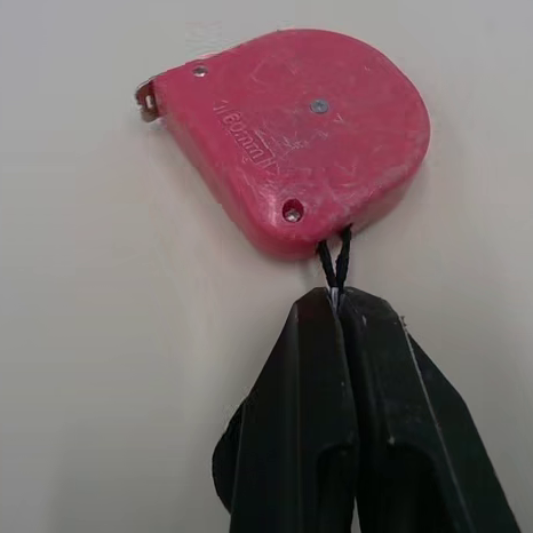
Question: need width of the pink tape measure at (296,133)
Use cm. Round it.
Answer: About 5 cm.

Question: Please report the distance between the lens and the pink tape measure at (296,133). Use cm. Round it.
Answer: About 10 cm.

